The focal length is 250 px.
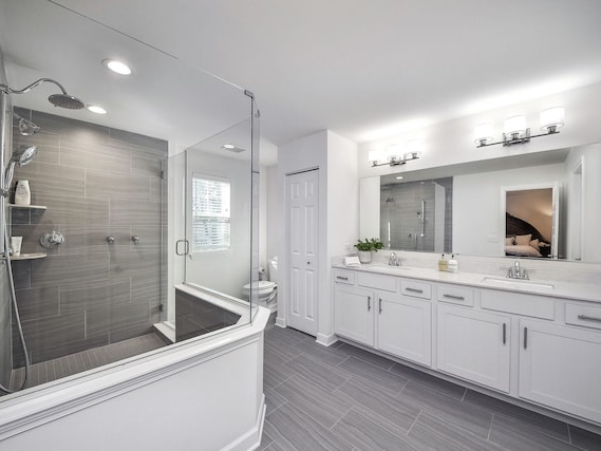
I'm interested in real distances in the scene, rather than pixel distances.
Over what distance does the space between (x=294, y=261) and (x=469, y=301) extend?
1.94 m

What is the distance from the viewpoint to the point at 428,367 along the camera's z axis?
217 cm

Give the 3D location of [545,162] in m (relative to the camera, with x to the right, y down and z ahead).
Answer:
(2.11, -0.54, 2.08)

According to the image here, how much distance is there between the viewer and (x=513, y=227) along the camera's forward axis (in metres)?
2.21

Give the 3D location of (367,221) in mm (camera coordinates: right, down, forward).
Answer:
(867, -55, 3198)

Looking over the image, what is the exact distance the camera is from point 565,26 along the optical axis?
1.36m

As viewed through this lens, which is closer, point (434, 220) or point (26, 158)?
point (26, 158)

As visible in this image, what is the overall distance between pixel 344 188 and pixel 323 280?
45.4 inches

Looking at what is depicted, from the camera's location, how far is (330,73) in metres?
1.83

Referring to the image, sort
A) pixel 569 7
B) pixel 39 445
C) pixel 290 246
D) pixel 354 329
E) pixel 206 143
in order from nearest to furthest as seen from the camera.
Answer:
pixel 39 445, pixel 569 7, pixel 206 143, pixel 354 329, pixel 290 246

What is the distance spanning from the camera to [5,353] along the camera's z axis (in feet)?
3.98

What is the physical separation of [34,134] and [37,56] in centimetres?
42

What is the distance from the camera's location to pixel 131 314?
179 centimetres

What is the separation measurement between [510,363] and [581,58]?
7.05ft

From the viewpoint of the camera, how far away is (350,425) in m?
1.67

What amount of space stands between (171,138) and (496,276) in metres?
3.12

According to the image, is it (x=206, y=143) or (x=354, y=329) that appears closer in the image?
(x=206, y=143)

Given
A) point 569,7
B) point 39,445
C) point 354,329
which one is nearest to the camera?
point 39,445

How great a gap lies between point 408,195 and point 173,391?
274cm

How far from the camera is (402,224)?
289cm

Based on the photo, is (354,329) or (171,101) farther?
(354,329)

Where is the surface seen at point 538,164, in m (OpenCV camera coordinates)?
(2.07, -0.53, 2.11)

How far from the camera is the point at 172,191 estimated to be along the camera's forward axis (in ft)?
6.90
